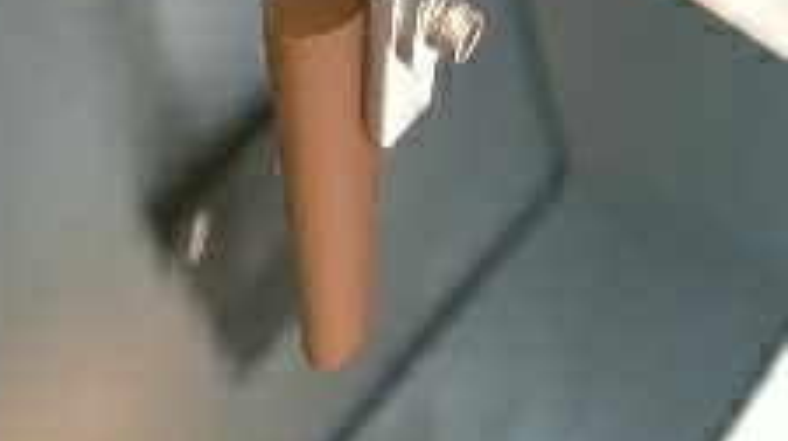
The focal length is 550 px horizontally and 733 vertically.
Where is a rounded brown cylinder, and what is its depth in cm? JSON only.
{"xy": [313, 5], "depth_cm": 12.8}
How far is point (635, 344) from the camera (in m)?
0.48
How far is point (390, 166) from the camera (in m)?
0.44
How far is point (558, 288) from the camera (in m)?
0.50
